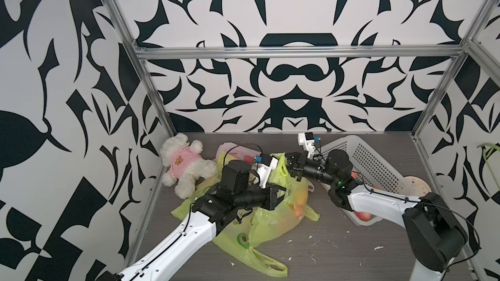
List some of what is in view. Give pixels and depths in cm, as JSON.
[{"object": "white plush bear pink shirt", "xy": [185, 161], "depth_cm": 100.4}]
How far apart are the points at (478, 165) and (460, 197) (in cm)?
15.1
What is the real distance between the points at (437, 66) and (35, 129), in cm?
127.4
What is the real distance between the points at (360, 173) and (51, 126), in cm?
100.1
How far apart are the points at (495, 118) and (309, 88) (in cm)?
65.1
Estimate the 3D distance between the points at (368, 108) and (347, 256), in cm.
65.7
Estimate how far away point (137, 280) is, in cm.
41.9
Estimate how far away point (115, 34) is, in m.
0.87
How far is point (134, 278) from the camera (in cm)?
41.7
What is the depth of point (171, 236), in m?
0.49
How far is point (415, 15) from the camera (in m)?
0.86
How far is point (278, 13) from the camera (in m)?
0.86
